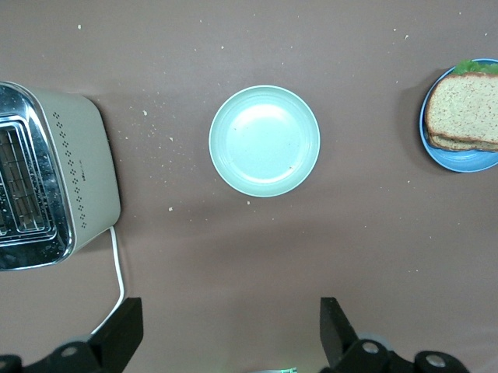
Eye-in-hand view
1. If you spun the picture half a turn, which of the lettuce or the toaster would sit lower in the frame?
the lettuce
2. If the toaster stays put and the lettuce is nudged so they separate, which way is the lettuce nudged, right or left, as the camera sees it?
right
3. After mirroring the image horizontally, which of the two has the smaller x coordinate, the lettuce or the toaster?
the lettuce
